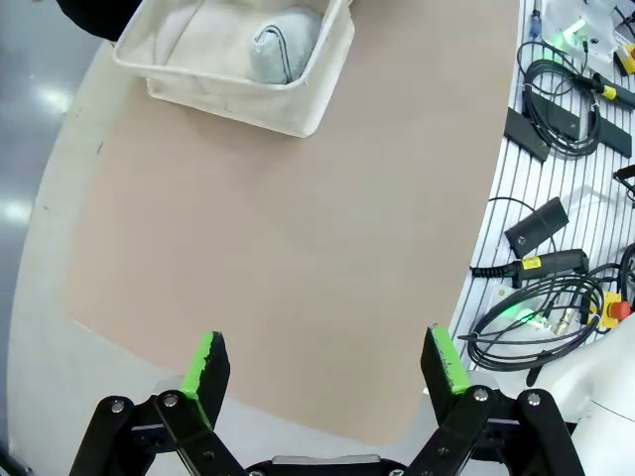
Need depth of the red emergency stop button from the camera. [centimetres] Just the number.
50.5
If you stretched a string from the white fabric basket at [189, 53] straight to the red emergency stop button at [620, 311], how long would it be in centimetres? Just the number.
90.1
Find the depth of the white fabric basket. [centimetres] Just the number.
49.2
